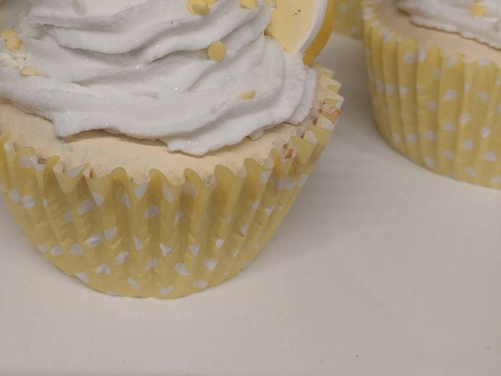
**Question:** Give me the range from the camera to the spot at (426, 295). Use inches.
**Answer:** 8.8 in

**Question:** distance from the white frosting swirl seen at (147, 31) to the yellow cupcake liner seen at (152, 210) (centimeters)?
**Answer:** 3.3 cm

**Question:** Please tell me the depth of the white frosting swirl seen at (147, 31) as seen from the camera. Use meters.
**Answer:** 0.198 m

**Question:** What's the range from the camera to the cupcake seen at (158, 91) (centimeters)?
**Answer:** 19.9 cm

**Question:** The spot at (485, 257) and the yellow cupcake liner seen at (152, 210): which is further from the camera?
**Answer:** the spot at (485, 257)

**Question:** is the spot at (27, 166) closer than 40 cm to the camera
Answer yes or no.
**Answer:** yes

